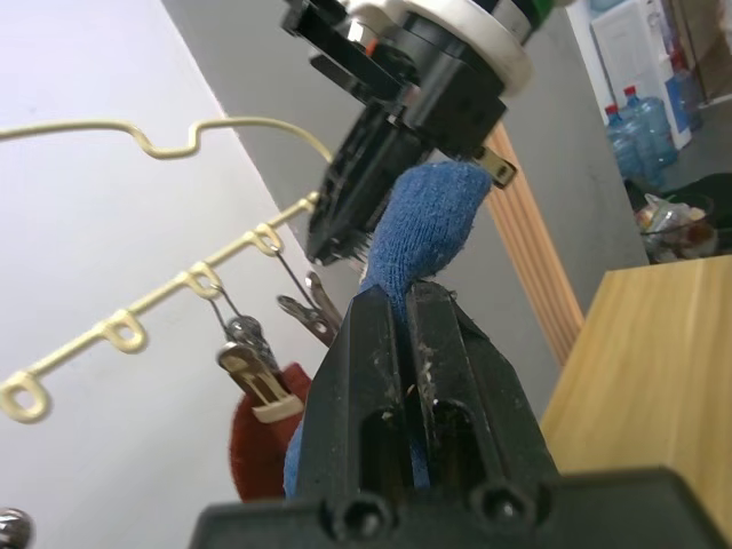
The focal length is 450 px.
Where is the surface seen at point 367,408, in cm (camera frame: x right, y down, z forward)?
(0.0, 2.0, 6.4)

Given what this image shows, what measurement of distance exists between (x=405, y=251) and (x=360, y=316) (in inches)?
0.66

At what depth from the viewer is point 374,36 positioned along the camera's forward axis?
0.18 metres

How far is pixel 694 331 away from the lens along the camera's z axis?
36.0cm

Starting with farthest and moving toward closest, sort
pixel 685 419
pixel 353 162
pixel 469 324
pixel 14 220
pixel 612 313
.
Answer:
1. pixel 14 220
2. pixel 612 313
3. pixel 685 419
4. pixel 353 162
5. pixel 469 324

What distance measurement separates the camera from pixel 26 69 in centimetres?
74.4

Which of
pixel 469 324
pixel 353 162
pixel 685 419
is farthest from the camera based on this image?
pixel 685 419

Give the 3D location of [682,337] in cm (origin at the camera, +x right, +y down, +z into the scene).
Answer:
(25.2, 5.4, 35.8)

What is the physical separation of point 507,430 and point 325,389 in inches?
1.09

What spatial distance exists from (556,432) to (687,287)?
201 millimetres

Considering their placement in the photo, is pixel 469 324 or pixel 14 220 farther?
pixel 14 220

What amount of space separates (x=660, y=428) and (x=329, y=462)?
32.2 centimetres

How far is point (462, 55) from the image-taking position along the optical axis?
0.531 ft

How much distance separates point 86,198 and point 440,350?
0.87m

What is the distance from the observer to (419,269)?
0.295ft

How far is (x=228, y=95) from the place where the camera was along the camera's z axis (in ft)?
2.98

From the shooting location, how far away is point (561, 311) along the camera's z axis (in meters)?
0.46

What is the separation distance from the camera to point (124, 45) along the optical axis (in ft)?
2.75

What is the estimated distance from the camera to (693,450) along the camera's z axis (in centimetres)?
27.7

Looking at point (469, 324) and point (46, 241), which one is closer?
point (469, 324)

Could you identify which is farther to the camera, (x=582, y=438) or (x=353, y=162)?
(x=582, y=438)

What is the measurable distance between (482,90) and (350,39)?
0.06m

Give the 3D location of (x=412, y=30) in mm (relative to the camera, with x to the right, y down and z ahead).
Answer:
(17, -91, 170)
